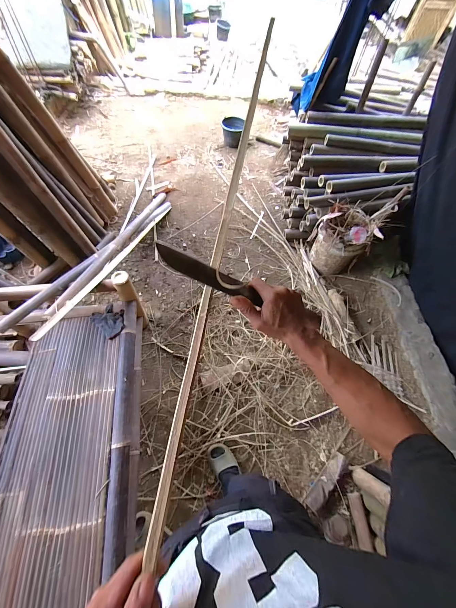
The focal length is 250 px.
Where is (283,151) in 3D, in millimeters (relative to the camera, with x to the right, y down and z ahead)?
(494, -1375, 2184)

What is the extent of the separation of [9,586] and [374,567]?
108.5 cm

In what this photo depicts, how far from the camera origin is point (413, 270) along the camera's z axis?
75.50 inches

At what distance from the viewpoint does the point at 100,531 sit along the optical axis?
828mm

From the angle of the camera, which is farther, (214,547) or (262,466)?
(262,466)

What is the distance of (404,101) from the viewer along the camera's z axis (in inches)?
71.28

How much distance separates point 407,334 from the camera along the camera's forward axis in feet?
5.085

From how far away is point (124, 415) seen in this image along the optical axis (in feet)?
3.277

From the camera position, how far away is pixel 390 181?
140.6 centimetres

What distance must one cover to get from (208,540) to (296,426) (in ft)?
3.561

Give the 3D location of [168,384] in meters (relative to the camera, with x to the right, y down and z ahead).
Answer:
(-0.327, 0.435, 1.382)

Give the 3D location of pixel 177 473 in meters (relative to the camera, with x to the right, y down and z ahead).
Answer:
(-0.237, 0.786, 1.204)

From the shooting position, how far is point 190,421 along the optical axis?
50.41 inches

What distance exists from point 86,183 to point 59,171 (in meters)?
0.197

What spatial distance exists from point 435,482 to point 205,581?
290 mm

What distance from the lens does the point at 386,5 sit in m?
1.371

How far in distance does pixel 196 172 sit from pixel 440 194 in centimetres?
180.6

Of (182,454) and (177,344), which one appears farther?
(177,344)

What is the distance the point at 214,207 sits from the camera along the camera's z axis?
203.2 centimetres

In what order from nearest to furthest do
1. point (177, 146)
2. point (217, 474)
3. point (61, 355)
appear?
point (61, 355) → point (217, 474) → point (177, 146)

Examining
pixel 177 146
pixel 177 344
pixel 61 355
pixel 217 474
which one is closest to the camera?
pixel 61 355

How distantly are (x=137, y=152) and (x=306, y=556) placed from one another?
2.861 m

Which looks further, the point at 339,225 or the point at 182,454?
the point at 339,225
